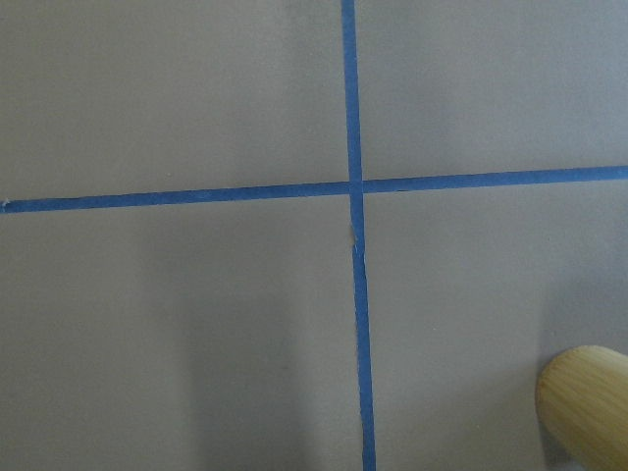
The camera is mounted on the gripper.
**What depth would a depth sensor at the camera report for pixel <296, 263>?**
35.6 centimetres

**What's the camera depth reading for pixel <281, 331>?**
35.6 centimetres

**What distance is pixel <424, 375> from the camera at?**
35.0 centimetres

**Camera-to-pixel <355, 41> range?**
35.5 centimetres

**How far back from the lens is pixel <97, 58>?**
36.5 centimetres

